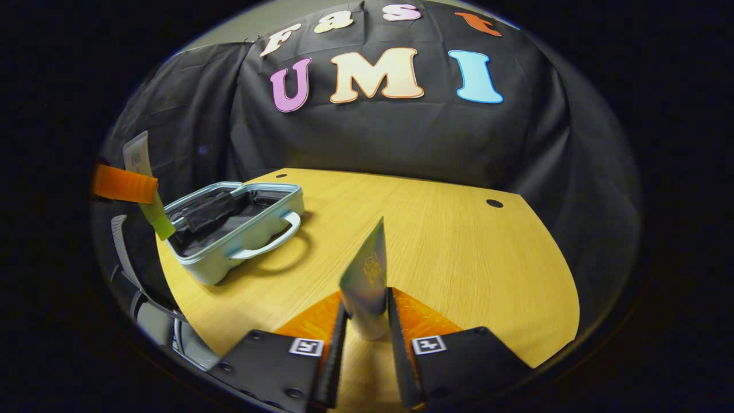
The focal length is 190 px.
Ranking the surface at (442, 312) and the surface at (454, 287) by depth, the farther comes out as the surface at (454, 287).
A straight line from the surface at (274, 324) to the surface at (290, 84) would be 974 mm long.
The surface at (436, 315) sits 92 mm from the camera.
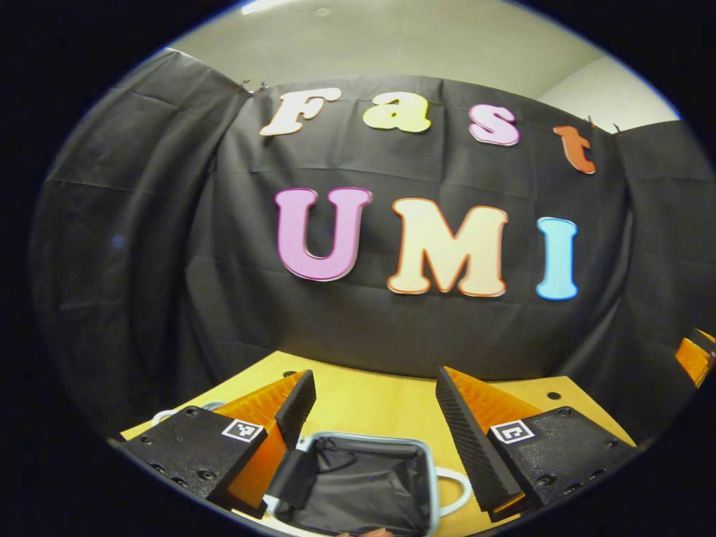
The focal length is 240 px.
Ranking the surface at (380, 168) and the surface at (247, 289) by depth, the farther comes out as the surface at (247, 289).
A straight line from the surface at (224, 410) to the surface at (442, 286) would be 615 mm long.
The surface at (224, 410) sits 76 mm from the camera.
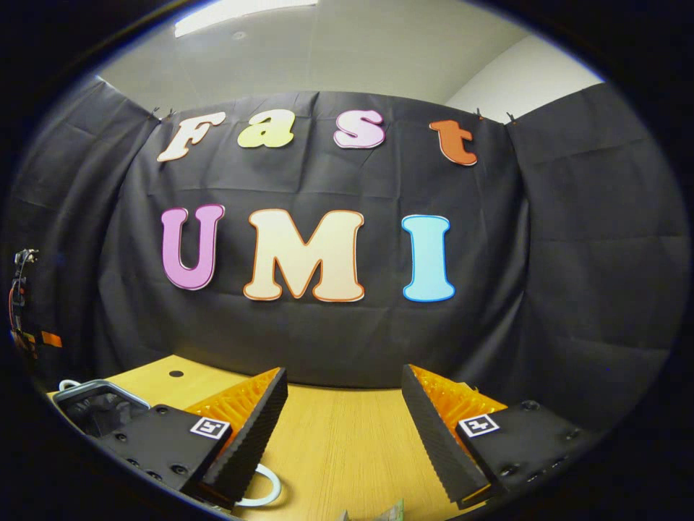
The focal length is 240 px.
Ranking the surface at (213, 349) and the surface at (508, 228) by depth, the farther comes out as the surface at (508, 228).
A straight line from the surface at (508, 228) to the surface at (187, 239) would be 1138 mm long.
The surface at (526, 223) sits 715 mm from the camera.
